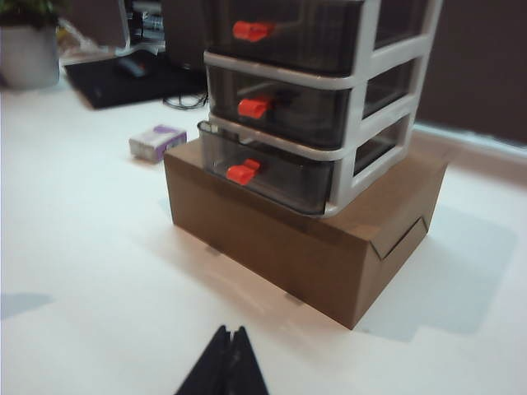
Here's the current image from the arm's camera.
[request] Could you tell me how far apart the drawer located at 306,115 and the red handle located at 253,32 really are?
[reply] 6.3 centimeters
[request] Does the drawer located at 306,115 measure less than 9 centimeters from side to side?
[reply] Yes
